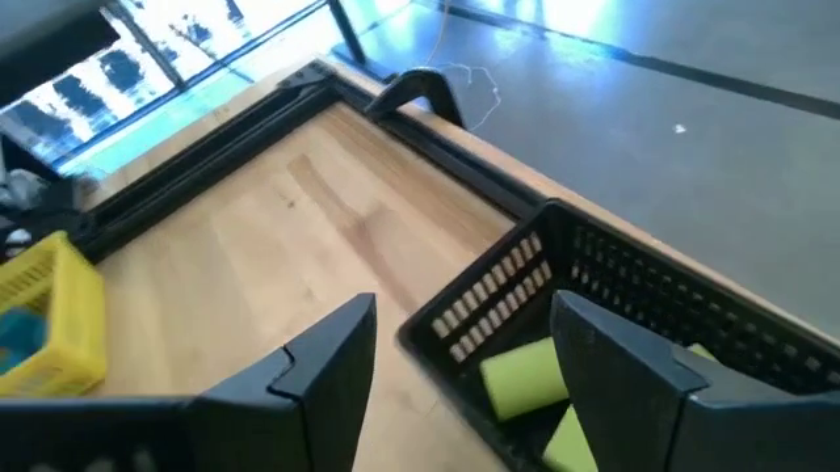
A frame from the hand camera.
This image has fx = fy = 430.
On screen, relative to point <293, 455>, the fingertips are higher.
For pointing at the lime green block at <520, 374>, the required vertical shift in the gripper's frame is down.
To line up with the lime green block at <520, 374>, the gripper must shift right.
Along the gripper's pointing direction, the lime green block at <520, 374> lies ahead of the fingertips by 7 cm.
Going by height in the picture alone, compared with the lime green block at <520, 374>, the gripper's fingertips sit higher.
